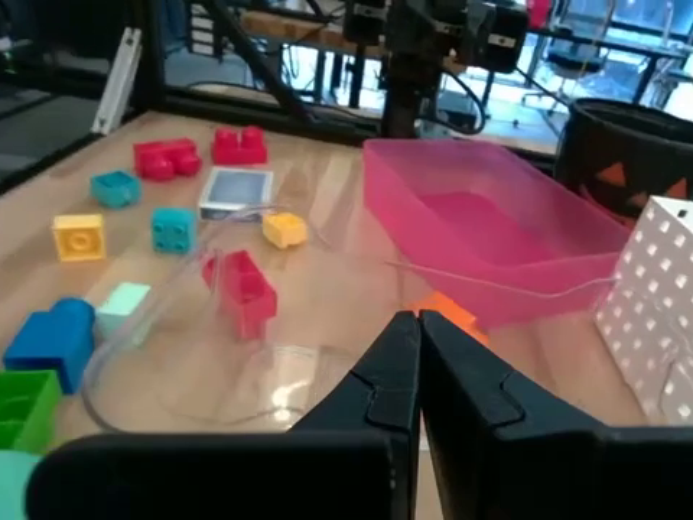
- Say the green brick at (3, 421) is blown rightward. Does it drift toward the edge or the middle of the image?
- The middle.
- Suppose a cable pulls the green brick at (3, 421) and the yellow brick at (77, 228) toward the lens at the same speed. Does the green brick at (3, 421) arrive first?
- Yes.
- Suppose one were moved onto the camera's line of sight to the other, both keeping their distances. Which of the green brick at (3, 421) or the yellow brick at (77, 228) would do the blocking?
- The green brick.
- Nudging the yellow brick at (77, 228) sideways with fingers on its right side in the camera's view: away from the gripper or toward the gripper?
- Away from the gripper.
